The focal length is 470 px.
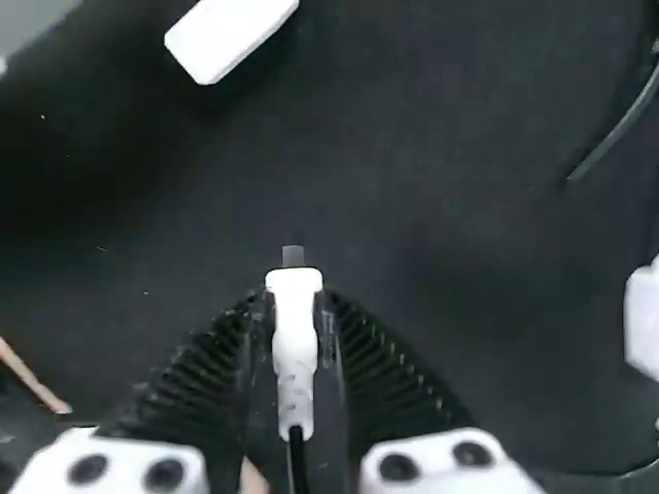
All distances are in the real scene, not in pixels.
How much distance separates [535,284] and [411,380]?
16.1cm

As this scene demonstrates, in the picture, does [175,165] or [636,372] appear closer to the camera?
[175,165]

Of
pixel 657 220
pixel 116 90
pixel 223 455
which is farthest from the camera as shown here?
pixel 657 220

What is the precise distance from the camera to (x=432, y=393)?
0.297 ft

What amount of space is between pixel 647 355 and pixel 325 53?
0.674 feet

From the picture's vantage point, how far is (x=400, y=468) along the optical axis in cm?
7.6

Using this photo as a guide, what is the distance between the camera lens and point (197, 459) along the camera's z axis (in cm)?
7.5

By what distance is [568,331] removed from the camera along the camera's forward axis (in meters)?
0.239

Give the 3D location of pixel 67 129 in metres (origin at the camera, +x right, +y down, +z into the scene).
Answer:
(-0.109, -0.047, 0.200)

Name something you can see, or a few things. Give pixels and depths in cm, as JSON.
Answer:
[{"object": "small white two-prong plug", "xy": [292, 310], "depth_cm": 12.6}, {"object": "white outlet socket", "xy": [229, 37], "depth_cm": 17.1}]

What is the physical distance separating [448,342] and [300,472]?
0.487ft

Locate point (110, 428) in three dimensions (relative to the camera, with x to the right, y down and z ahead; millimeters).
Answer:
(-37, 33, 81)

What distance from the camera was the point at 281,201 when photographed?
212 millimetres

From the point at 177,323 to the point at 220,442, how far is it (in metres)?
0.157

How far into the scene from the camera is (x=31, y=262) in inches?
8.54

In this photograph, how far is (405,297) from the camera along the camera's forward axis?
9.04 inches

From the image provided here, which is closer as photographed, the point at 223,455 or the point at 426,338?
the point at 223,455

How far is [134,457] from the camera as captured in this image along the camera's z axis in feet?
0.245
